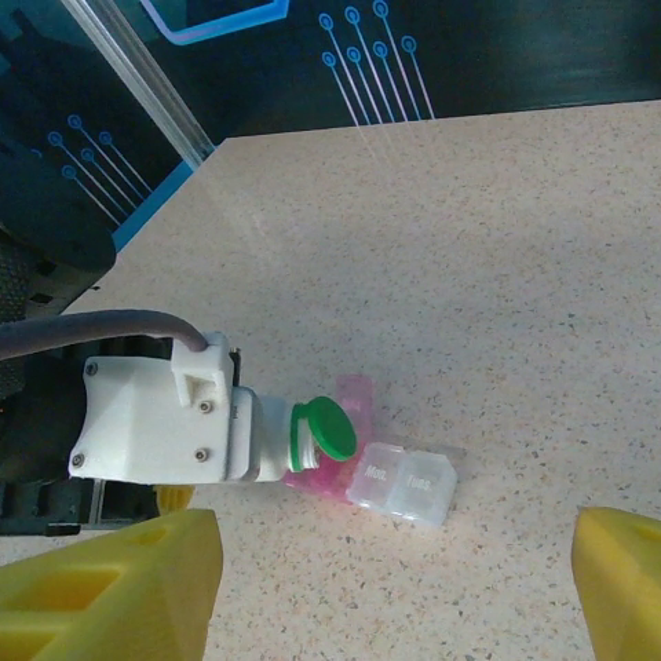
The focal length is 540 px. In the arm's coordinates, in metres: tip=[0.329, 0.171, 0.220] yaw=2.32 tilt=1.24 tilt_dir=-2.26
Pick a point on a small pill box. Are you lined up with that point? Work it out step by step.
Small pill box: at (406, 482)
Going straight down, the gripper lands: below the image
Error right in the image ≈ -0.062 m
Error up in the image ≈ 0.114 m
Image right, in the arm's axes = (cos(yaw), sin(yaw)) = (cos(2.32), sin(2.32)) = (-0.681, 0.732)
Image up, in the arm's axes = (-sin(yaw), cos(yaw)) = (-0.732, -0.681)
Move = error right × image right + error up × image up = -0.062 × (-0.681, 0.732) + 0.114 × (-0.732, -0.681) = (-0.041, -0.123) m
Target = tip + move = (0.329, 0.171) + (-0.041, -0.123) = (0.288, 0.048) m
Length of the move = √((-0.041)² + (-0.123)²) = 0.130 m
Lined up (within 0.02 m)? 0.130 ≥ 0.02, so no
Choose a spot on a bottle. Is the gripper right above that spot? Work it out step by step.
Bottle: at (265, 441)
Going straight down, the gripper lands: below the image
Error right in the image ≈ -0.106 m
Error up in the image ≈ 0.104 m
Image right, in the arm's axes = (cos(yaw), sin(yaw)) = (cos(2.32), sin(2.32)) = (-0.681, 0.732)
Image up, in the arm's axes = (-sin(yaw), cos(yaw)) = (-0.732, -0.681)
Move = error right × image right + error up × image up = -0.106 × (-0.681, 0.732) + 0.104 × (-0.732, -0.681) = (-0.004, -0.148) m
Target = tip + move = (0.329, 0.171) + (-0.004, -0.148) = (0.325, 0.023) m
Length of the move = √((-0.004)² + (-0.148)²) = 0.148 m
Lined up (within 0.02 m)? 0.148 ≥ 0.02, so no
